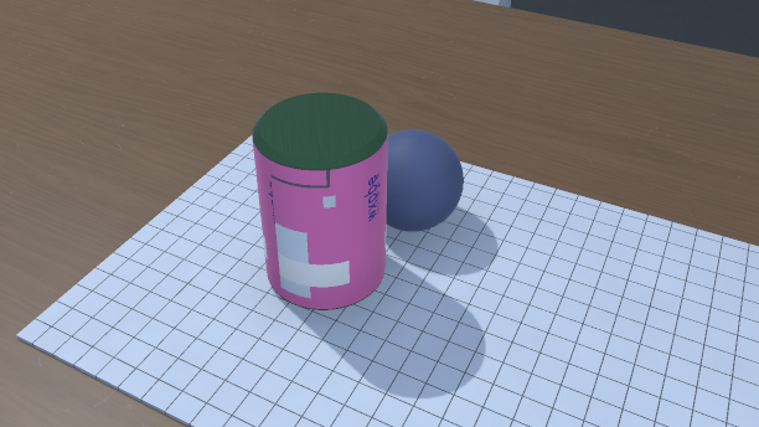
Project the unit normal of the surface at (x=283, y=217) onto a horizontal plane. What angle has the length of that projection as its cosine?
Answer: approx. 0 deg
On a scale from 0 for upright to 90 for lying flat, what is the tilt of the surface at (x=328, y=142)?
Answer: approx. 90 deg
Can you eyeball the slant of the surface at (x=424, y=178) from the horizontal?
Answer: approx. 51 deg
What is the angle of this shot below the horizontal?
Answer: approx. 40 deg
